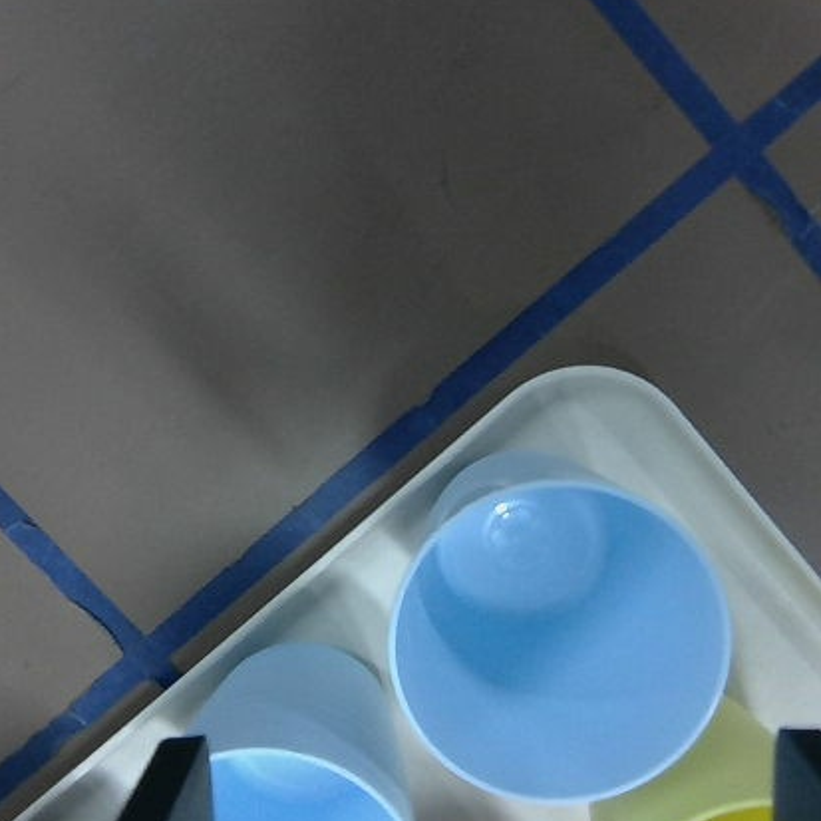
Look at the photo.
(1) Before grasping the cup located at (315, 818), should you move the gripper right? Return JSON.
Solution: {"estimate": false}
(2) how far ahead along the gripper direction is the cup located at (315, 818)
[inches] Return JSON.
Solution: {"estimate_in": 4.1}
